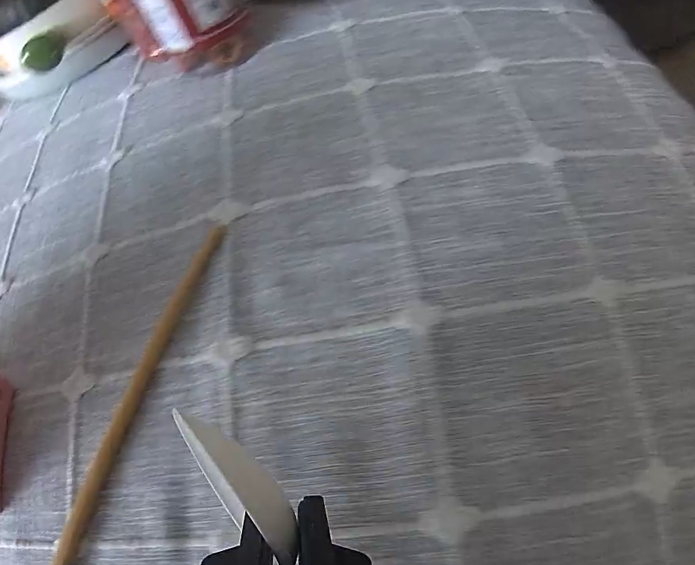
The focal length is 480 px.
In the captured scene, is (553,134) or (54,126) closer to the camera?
(553,134)

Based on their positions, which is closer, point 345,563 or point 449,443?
point 345,563

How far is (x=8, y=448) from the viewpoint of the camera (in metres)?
0.170

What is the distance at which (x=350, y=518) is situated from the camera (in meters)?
0.136

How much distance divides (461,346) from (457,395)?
0.057ft

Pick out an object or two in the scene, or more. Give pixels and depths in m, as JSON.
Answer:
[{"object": "red-labelled jar", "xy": [175, 5], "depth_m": 0.230}, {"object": "white plastic spoon", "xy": [245, 478], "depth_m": 0.110}]

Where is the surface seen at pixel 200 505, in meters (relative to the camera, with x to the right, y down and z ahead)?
(-0.050, 0.075, 0.145)

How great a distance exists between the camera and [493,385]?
0.497 feet

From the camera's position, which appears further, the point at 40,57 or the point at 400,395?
the point at 40,57

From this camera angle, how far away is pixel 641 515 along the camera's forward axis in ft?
0.390

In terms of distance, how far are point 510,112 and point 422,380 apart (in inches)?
5.57

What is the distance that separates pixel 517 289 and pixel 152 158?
19.7 cm

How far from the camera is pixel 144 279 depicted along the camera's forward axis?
20.2cm

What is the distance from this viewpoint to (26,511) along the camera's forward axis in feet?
0.500

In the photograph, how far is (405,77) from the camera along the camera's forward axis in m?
0.241

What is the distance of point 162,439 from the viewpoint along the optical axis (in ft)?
0.526

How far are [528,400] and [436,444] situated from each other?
3.4 centimetres

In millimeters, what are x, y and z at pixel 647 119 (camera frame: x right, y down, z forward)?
(154, -92, 204)
